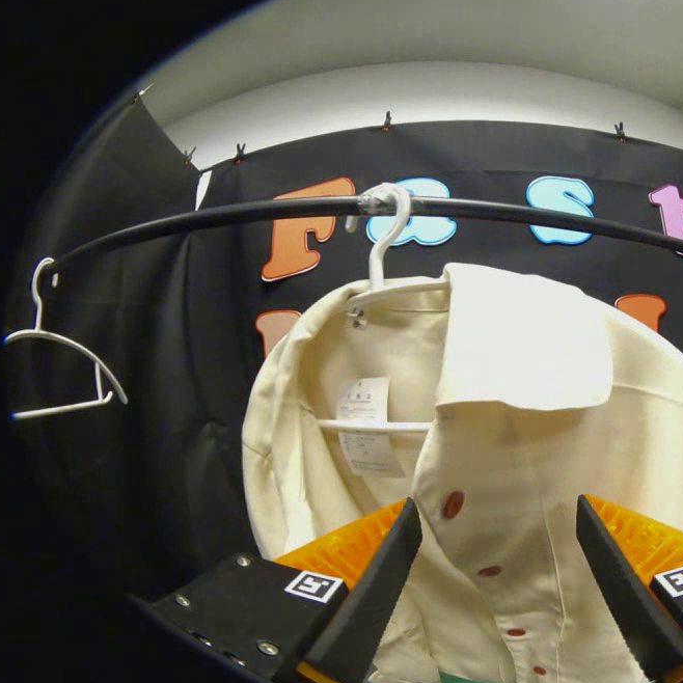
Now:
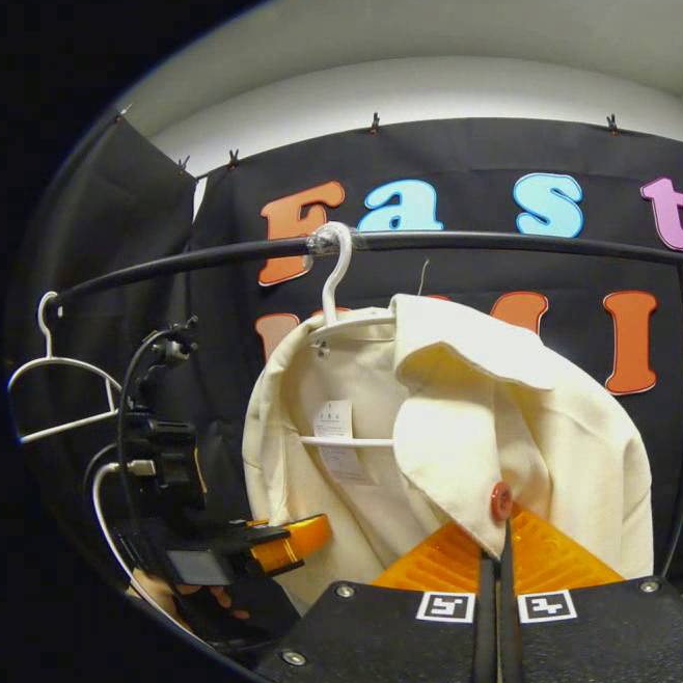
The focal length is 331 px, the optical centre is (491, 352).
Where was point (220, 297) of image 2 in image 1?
[218, 294]
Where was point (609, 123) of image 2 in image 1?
[617, 130]
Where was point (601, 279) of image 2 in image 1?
[612, 282]
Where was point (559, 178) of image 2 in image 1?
[571, 181]
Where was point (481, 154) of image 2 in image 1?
[494, 155]
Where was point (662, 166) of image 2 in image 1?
[668, 173]
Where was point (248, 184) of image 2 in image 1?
[254, 178]
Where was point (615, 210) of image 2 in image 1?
[624, 214]
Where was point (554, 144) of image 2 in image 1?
[565, 149]
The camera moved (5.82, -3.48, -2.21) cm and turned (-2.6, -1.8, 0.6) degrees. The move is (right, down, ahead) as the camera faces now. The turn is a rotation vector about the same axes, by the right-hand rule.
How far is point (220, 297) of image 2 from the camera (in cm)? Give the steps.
In image 1: (218, 294)
Lens distortion: too large to triangulate
Depth ~ 78.9 cm
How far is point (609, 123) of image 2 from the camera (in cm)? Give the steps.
In image 1: (617, 130)
Lens distortion: too large to triangulate
Depth ~ 87.6 cm
